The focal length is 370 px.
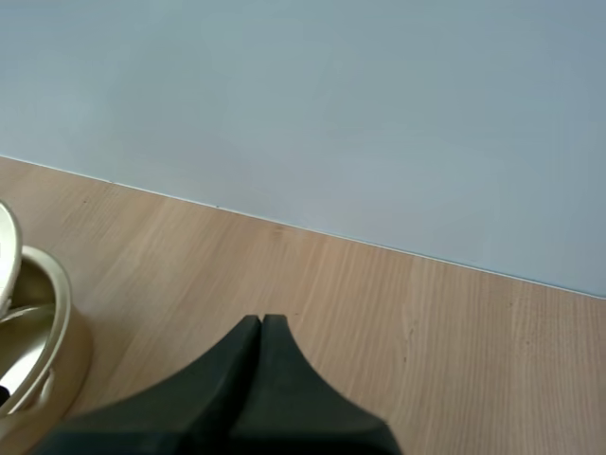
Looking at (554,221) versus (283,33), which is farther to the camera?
(554,221)

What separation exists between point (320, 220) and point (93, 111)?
231 mm

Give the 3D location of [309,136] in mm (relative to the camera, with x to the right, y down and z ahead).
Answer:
(3, -69, 270)

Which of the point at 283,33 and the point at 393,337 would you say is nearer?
the point at 283,33

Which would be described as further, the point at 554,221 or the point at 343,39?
the point at 554,221

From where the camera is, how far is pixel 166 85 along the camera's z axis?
278 mm

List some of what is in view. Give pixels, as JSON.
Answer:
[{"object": "pot", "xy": [47, 314]}]

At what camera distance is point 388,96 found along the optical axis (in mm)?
223

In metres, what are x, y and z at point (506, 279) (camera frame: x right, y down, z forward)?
(0.170, 0.041, 0.309)

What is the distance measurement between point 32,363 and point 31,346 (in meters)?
0.01

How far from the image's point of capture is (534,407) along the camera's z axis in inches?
9.76

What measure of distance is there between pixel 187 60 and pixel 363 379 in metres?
0.26

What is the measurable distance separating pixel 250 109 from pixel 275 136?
1.07 inches

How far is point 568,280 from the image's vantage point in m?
0.29

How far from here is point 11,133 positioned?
1.361 feet

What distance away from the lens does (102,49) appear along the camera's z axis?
27.2 centimetres

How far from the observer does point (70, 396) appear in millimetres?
260

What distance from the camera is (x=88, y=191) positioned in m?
0.42
